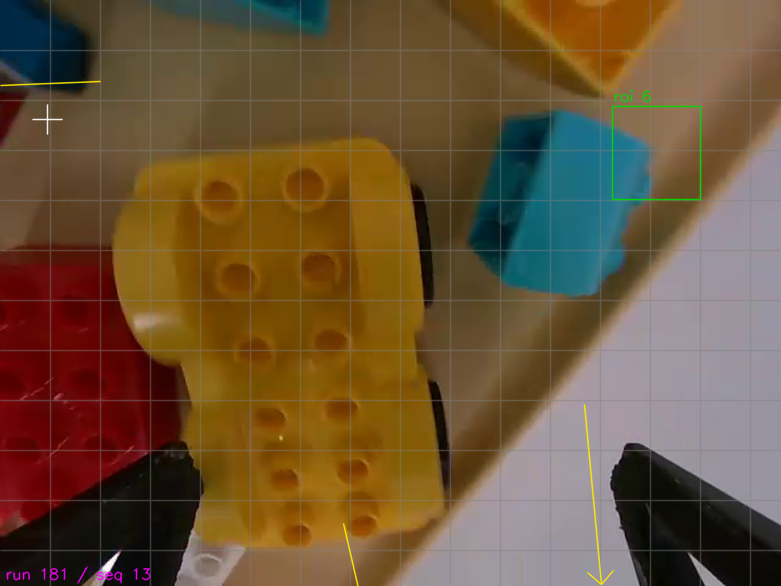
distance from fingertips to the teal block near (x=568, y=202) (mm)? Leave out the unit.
61

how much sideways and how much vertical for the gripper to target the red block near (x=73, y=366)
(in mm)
71 to the left, 14 up

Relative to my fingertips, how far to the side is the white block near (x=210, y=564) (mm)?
56 to the left

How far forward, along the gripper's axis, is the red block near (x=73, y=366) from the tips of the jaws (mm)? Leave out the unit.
15

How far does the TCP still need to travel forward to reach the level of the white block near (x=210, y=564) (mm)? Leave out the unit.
19

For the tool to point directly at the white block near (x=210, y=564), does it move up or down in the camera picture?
down

